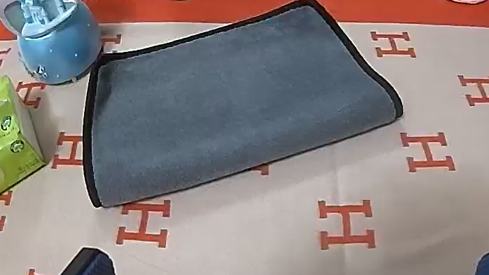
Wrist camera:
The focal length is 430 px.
Suppose you set the grey towel @ (228, 100) and the blue snow globe one over the other. Which one could fully conceal the other beneath it, the grey towel @ (228, 100) or the blue snow globe? The grey towel
If the blue snow globe were used as a stand-in for the size of the grey towel @ (228, 100), would that overestimate or underestimate the size of the grey towel @ (228, 100)? Underestimate
Which side border of the image, right or left, has less space between it and the blue snow globe? Left
